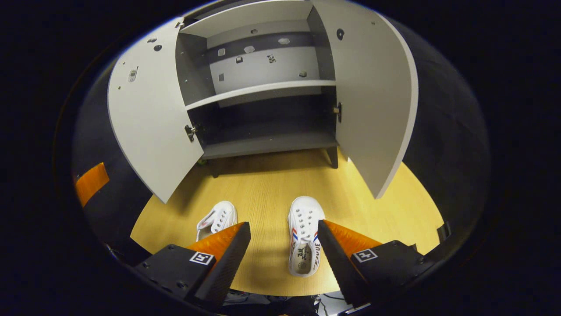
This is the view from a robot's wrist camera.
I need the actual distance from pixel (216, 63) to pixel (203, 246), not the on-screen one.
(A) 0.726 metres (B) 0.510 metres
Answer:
A
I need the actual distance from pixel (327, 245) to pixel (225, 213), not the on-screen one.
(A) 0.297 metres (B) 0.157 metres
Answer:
A
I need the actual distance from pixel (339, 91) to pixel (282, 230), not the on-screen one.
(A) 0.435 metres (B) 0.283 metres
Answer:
A
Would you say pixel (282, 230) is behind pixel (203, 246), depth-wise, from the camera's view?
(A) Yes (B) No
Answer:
A
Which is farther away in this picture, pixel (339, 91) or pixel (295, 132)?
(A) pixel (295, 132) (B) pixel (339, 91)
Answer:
A
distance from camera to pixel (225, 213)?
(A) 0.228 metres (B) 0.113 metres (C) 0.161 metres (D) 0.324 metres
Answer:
D
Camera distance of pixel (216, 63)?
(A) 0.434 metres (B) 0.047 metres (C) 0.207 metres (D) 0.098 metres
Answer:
A
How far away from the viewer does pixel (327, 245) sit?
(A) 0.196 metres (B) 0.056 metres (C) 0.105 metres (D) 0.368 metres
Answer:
C
